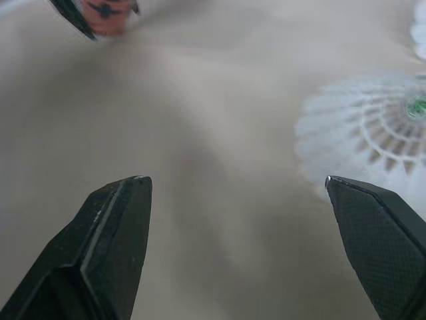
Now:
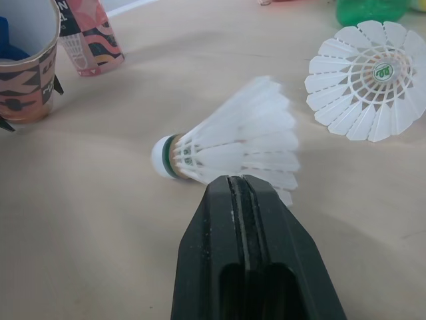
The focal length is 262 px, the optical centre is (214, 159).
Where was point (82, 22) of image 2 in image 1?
out of view
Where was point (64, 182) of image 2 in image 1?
[171, 94]
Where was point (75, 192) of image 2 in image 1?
[182, 103]
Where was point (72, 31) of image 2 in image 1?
out of view
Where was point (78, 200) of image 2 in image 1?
[186, 109]
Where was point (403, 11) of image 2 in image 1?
out of view
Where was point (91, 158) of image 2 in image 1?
[192, 75]
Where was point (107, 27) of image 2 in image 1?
out of view
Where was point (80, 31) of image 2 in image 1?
out of view
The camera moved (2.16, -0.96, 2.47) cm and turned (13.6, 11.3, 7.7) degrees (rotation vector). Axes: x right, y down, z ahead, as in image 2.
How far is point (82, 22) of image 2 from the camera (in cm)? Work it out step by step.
In image 1: out of view, so can't triangulate
Depth: about 30.4 cm
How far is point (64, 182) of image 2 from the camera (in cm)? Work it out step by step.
In image 1: (171, 94)
Lens distortion: small
Without the rotation = (171, 94) rotated by (-13.6, -11.3, -7.7) degrees = (113, 166)
Shift in x = 113 - 64 = 49 px
Pixels from centre = 113 - 214 = -101 px
Depth = (focal length * move right - pixels from centre * move ahead) / shift = (262 * 2.16 - (-101) * 2.47) / 49 = (565.92 - (-249.47)) / 49 = 815.39 / 49 = 16.6 cm
